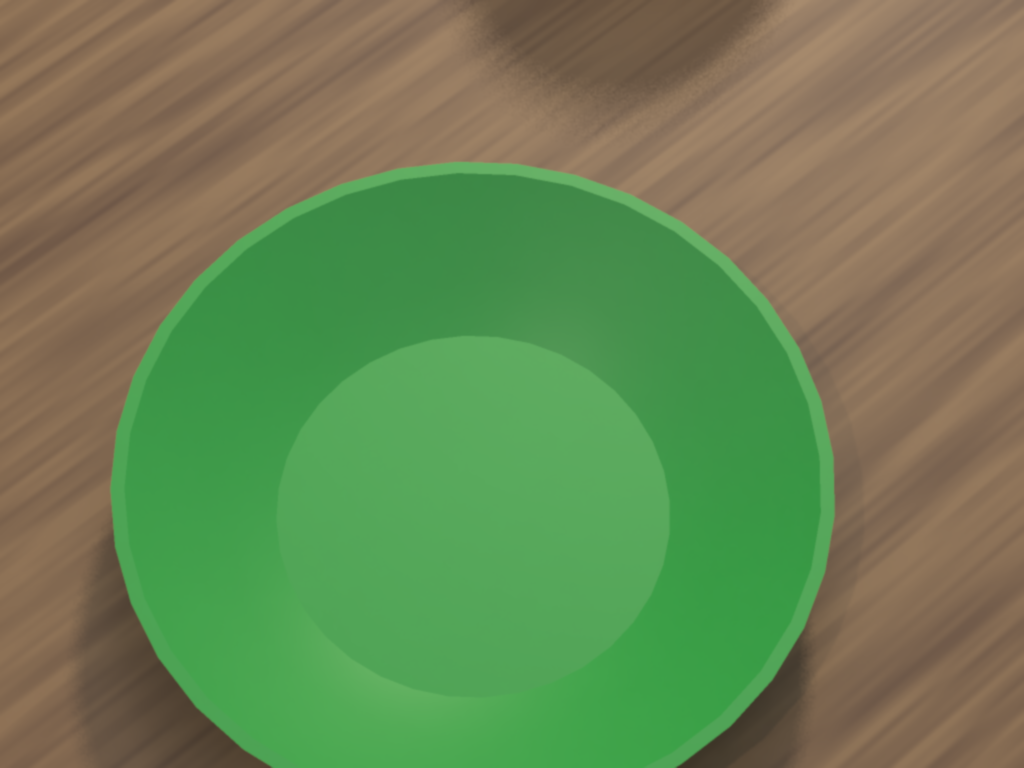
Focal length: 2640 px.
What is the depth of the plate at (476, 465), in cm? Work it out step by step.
True span ≈ 15.6 cm
Opposite edges: (113, 465), (833, 465)
Span in the image = 833 - 113 = 720 px
Distance = focal length * true span / span in the image = 2640 * 15.6 / 720 = 57.2 cm
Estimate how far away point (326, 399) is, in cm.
60.3
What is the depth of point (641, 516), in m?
0.591
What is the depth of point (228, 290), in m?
0.594
